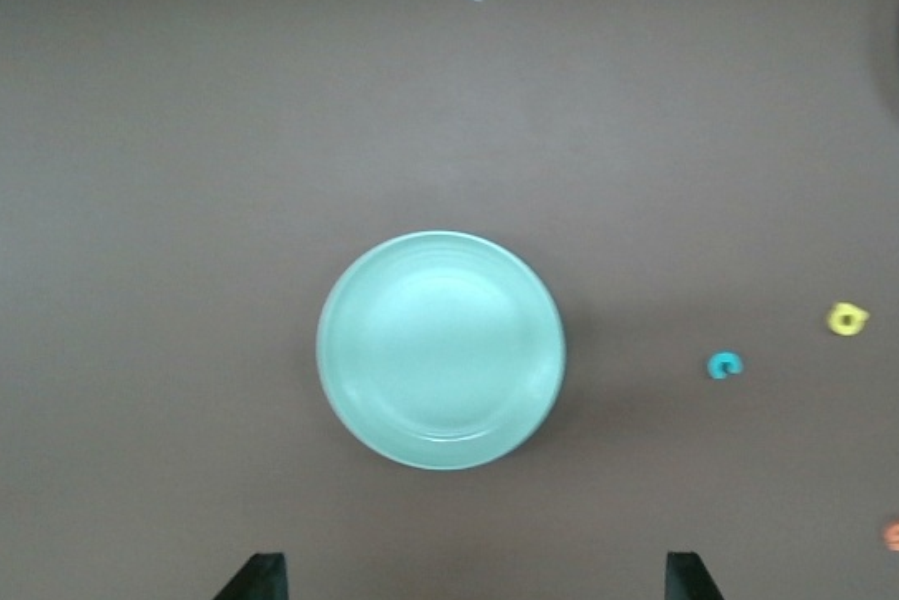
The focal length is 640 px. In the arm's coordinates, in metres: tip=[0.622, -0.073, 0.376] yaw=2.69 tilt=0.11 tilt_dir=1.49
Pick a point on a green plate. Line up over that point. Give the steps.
Green plate: at (438, 341)
Going straight down, the gripper lands at: (489, 316)
Gap right in the image ~ -0.043 m
Gap up in the image ~ -0.020 m
Image right, in the arm's axes = (cos(yaw), sin(yaw)) = (cos(2.69), sin(2.69)) = (-0.900, 0.436)
Image up, in the arm's axes = (-sin(yaw), cos(yaw)) = (-0.436, -0.900)
Move = gap right * image right + gap up * image up = -0.043 * (-0.900, 0.436) + (-0.020) * (-0.436, -0.900) = (0.047, -0.001) m
New position = tip + move = (0.622, -0.073) + (0.047, -0.001) = (0.669, -0.074) m
Length of the move = sqrt(0.047**2 + (-0.001)**2) = 0.047 m
Lined up already (within 0.02 m)? 0.047 >= 0.02, so no
